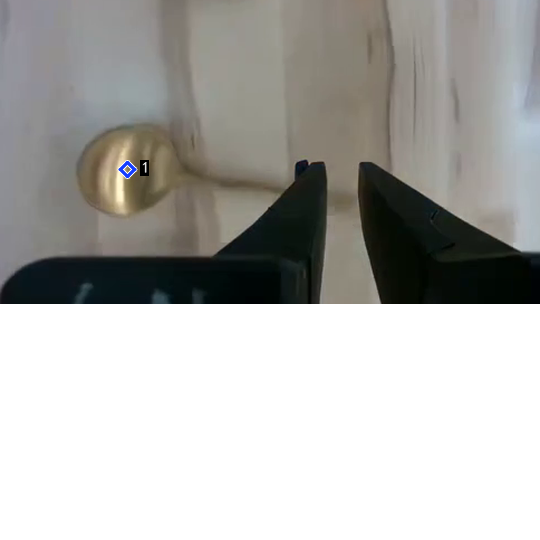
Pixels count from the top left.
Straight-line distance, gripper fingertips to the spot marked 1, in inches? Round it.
4 inches
